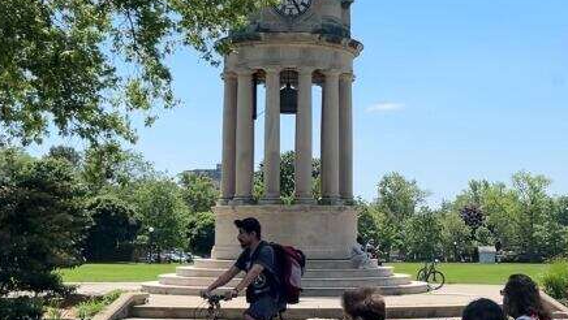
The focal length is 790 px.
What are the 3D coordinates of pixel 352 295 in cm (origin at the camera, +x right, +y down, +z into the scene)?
(49, 98, 573)

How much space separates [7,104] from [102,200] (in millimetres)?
51396

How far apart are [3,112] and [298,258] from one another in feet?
23.5

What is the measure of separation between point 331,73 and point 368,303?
16.8 m

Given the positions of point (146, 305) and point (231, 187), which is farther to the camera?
point (231, 187)

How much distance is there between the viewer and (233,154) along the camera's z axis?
22993mm

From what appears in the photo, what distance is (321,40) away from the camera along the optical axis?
21511 mm

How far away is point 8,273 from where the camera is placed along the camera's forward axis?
468 inches

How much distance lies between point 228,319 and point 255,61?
12139mm

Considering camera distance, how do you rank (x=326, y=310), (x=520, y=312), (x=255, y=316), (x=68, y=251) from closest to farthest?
1. (x=520, y=312)
2. (x=255, y=316)
3. (x=68, y=251)
4. (x=326, y=310)

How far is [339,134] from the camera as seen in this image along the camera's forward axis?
75.9ft

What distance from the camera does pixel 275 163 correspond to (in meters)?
21.7

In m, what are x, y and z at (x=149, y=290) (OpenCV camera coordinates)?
(-3.43, 3.33, 20.18)

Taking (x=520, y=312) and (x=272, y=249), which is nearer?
(x=520, y=312)

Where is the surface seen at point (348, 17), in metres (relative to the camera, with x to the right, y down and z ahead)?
(1.88, -4.17, 23.00)

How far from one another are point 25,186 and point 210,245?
60.2 metres

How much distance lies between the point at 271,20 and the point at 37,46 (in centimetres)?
988

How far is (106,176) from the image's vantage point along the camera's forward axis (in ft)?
48.2

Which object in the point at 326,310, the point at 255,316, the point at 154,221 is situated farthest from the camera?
the point at 154,221

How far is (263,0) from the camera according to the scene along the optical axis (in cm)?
1339

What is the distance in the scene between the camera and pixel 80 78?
42.1ft

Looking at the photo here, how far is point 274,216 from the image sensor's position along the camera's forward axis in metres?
21.2
